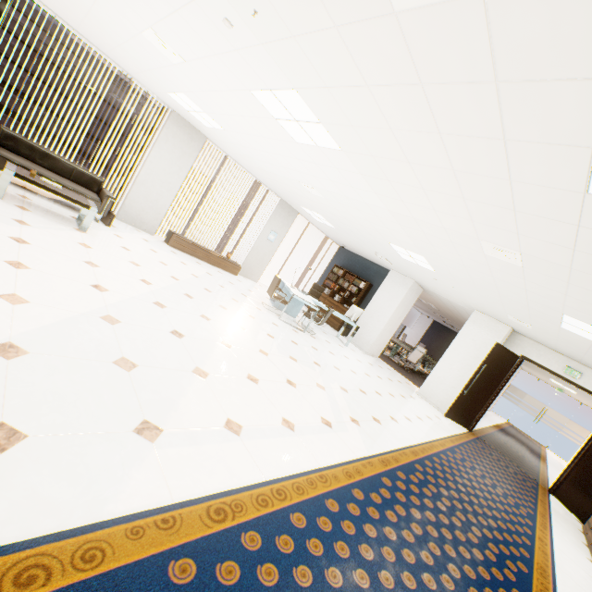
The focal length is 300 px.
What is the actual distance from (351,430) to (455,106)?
3.58 metres

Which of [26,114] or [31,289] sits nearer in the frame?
[31,289]

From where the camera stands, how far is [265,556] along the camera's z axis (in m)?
1.66

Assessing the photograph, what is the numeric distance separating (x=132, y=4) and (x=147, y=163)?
14.1 feet

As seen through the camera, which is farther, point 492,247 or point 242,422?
point 492,247

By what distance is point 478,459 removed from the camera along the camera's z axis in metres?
6.07

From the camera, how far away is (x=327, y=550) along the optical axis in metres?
1.94

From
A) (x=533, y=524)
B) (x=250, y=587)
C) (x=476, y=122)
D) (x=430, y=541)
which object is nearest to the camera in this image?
(x=250, y=587)

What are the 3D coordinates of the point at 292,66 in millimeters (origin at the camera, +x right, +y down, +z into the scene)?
(-30, -2123, 2734)

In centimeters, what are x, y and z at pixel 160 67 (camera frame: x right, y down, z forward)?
(-221, -374, 483)

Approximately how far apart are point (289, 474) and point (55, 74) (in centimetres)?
6471

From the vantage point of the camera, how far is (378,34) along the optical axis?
6.21 feet

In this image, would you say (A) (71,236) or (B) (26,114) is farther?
(B) (26,114)

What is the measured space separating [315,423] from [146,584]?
7.92 feet

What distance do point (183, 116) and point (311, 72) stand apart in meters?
5.76

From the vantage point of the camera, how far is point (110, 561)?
1260mm

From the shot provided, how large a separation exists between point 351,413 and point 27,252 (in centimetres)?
459

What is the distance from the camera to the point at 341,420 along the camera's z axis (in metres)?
3.99

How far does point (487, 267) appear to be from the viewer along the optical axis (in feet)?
15.5

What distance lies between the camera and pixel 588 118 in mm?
1623

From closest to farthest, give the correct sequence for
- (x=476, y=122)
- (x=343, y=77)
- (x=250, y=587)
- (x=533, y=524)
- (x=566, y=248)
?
(x=250, y=587)
(x=476, y=122)
(x=343, y=77)
(x=566, y=248)
(x=533, y=524)

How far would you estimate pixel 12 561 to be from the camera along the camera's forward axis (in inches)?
43.3

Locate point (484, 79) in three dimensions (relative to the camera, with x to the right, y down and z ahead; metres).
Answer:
(1.12, -1.29, 1.76)
